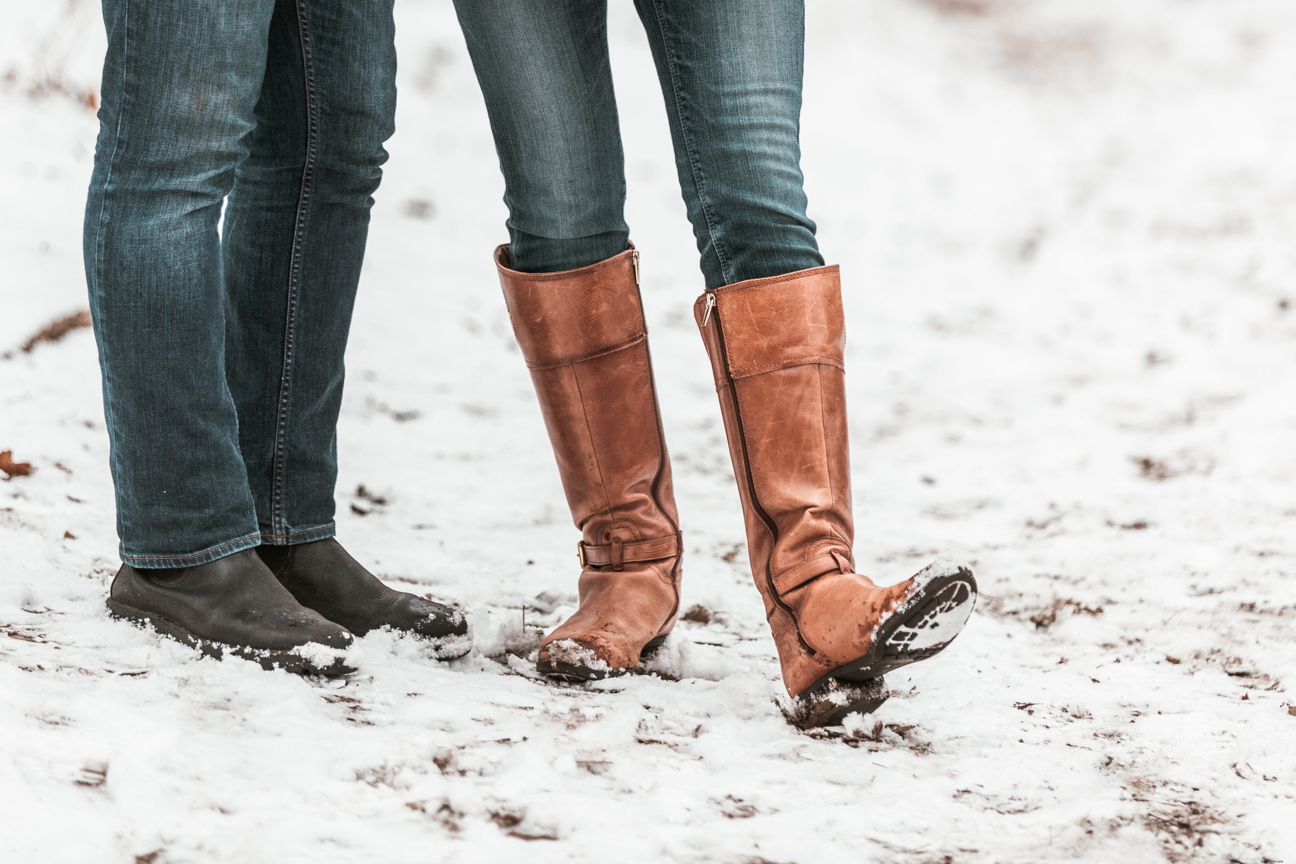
[request] For a 0.069 m opening, is the black leather ankle boot at [232, 614] narrow enough?
[reply] No
[request] So how long's the brown leather riding boot at [814, 493]? Tell me briefly.
[reply] About 0.43 m.
[request] What would a ruler say the boot zipper at [749, 475] is, lengthwise? Tell me briefly.
[reply] It comes to about 0.37 m.
[request] Tell me the distance between the treaded rubber sole at [232, 649] and the boot zipper at [749, 475]. Tell me briefly.
[reply] roughly 0.53 m
